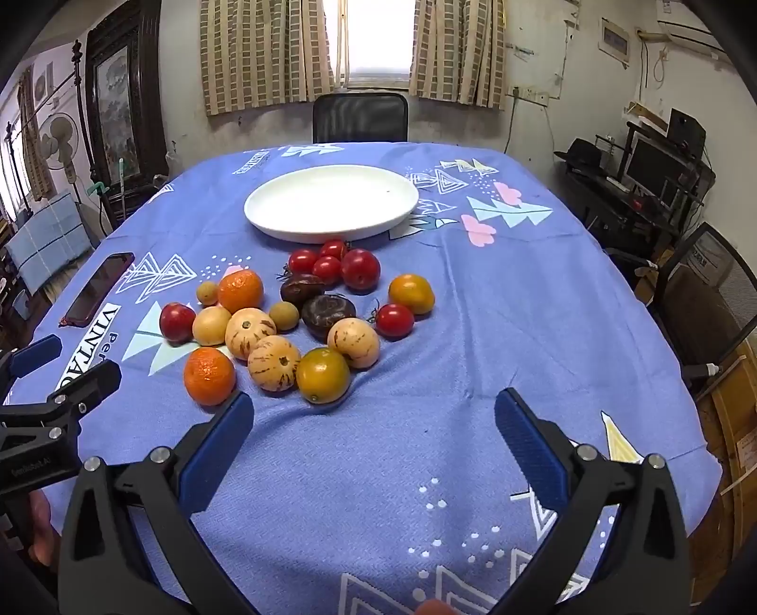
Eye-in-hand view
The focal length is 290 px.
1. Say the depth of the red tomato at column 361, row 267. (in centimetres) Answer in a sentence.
The red tomato at column 361, row 267 has a depth from the camera of 27.2cm.
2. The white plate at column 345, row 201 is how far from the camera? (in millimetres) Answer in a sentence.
Seen from the camera, the white plate at column 345, row 201 lies at a depth of 430mm.
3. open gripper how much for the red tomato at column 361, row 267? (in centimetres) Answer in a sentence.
For the red tomato at column 361, row 267, the width is 3.7cm.
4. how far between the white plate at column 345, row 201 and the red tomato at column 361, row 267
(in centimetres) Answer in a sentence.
The estimated distance from the red tomato at column 361, row 267 to the white plate at column 345, row 201 is 20.5cm.
